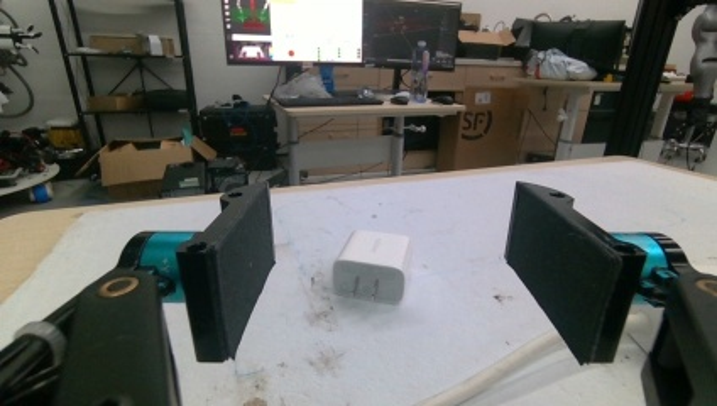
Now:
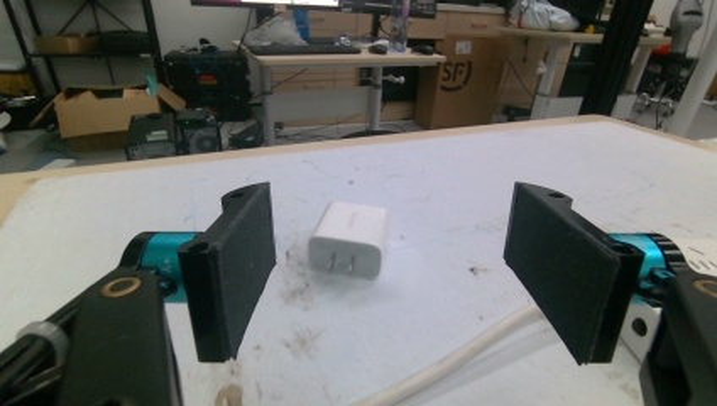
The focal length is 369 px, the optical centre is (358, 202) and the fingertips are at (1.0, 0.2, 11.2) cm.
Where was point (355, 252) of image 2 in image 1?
[378, 276]
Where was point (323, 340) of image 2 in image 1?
[347, 360]
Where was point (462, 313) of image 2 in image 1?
[487, 338]
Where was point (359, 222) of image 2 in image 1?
[382, 248]
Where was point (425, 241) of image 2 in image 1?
[448, 269]
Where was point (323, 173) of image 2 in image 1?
[347, 208]
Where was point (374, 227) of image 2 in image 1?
[397, 252]
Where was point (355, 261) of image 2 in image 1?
[379, 285]
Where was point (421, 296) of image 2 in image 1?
[446, 321]
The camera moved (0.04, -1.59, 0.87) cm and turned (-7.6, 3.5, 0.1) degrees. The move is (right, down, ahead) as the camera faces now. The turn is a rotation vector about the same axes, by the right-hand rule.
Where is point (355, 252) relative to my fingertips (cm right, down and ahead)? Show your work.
In image 1: (378, 276)
Lens distortion: small
With the camera's turn undone = (378, 276) rotated by (7.6, -3.5, -0.1) degrees = (355, 226)
Parallax in y = 226 - 252 = -26 px
Pixels from centre = 226 - 202 = 24 px
Depth = (focal length * move down - pixels from centre * move ahead) / parallax = (369 * (-1.59) - 24 * 0.87) / (-26) = (-586.71 - 20.88) / (-26) = -607.59 / (-26) = 23.4 cm
Right of the camera = (x - centre x) * depth / focal length = (355 - 358) * 23.4 / 369 = -0.2 cm
Down from the camera = (y - centre y) * depth / focal length = (252 - 202) * 23.4 / 369 = 3.2 cm
Offset = (right, down, depth) - fingertips = (-0.2, 3.2, 23.4) - (1.0, 0.2, 11.2) = (-1.2, 3.0, 12.2) cm
Between the fingers? no
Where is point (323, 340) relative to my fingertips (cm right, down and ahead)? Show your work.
In image 1: (347, 360)
Lens distortion: small
With the camera's turn undone = (347, 360) rotated by (7.6, -3.5, -0.1) degrees = (326, 305)
Parallax in y = 305 - 340 = -35 px
Pixels from centre = 305 - 202 = 103 px
Depth = (focal length * move down - pixels from centre * move ahead) / parallax = (369 * (-1.59) - 103 * 0.87) / (-35) = (-586.71 - 89.61) / (-35) = -676.32 / (-35) = 19.3 cm
Right of the camera = (x - centre x) * depth / focal length = (323 - 358) * 19.3 / 369 = -1.8 cm
Down from the camera = (y - centre y) * depth / focal length = (340 - 202) * 19.3 / 369 = 7.2 cm
Offset = (right, down, depth) - fingertips = (-1.8, 7.2, 19.3) - (1.0, 0.2, 11.2) = (-2.8, 7.0, 8.1) cm
Between the fingers? no
